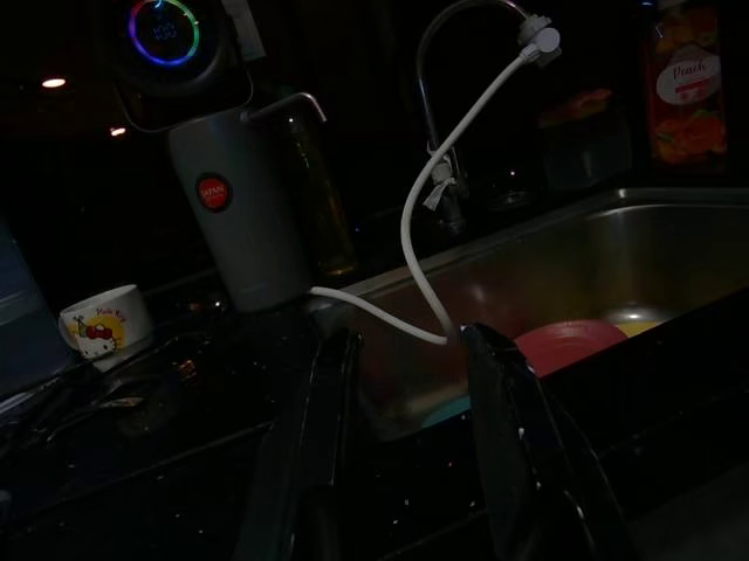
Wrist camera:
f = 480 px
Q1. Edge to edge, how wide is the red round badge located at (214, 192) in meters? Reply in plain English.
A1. 0.041 m wide.

